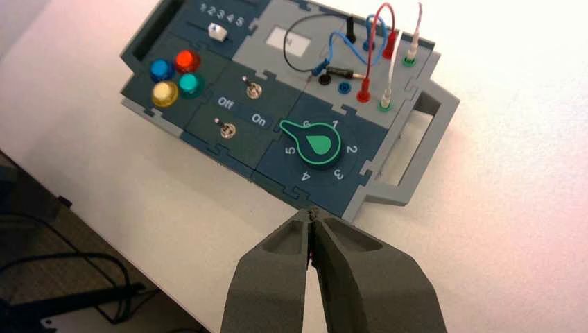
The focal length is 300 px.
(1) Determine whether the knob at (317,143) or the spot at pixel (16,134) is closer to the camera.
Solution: knob at (317,143)
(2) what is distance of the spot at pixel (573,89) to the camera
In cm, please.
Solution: 31.9
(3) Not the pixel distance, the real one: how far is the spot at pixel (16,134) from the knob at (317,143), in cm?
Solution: 53.3
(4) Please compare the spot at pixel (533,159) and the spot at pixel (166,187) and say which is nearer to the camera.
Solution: spot at pixel (533,159)
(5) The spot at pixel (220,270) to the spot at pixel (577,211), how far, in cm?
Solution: 39.6
